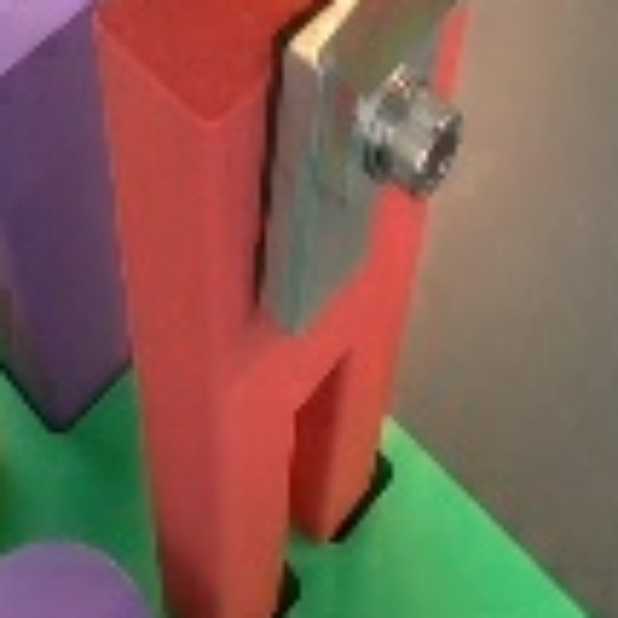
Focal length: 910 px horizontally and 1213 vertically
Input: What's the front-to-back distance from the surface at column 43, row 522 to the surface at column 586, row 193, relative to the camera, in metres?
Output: 0.14 metres
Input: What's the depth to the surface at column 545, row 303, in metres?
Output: 0.36 metres
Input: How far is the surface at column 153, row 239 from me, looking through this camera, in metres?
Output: 0.14 metres
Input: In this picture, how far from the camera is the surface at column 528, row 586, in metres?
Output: 0.25 metres
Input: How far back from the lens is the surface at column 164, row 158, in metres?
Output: 0.13 metres
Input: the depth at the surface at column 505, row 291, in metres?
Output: 0.36 metres
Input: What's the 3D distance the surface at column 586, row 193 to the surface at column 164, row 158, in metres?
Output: 0.29 metres
